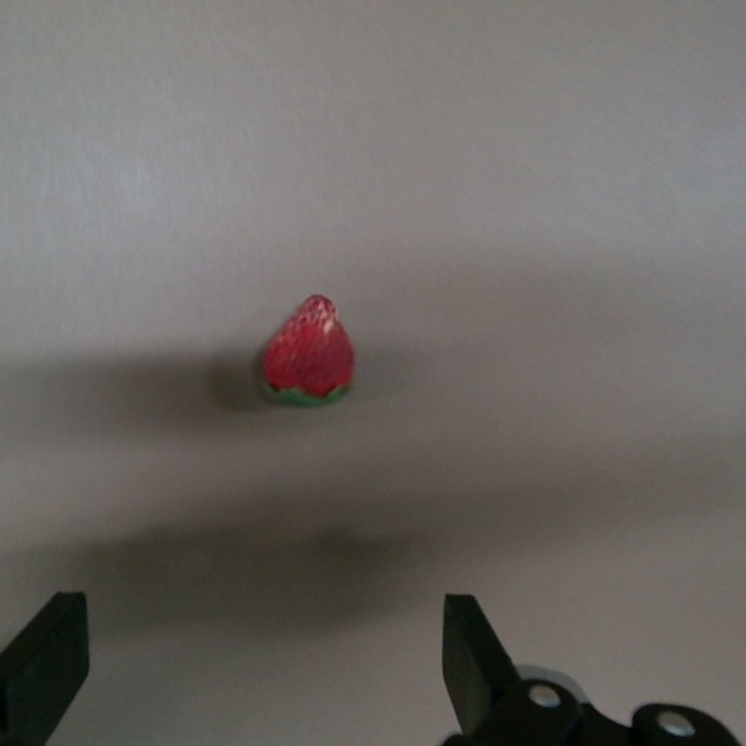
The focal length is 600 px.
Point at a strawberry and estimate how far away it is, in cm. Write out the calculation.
Position in the image: (308, 361)
Edges: (278, 397), (342, 327)
Span in the image = sqrt((342 - 278)**2 + (397 - 327)**2) = 95 px
Real span ~ 3.4 cm
Depth = focal length * real span / span in the image = 600 * 3.4 / 95 = 21.5 cm
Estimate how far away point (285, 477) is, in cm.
22.4
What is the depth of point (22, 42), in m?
0.18
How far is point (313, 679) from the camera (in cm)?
23.8
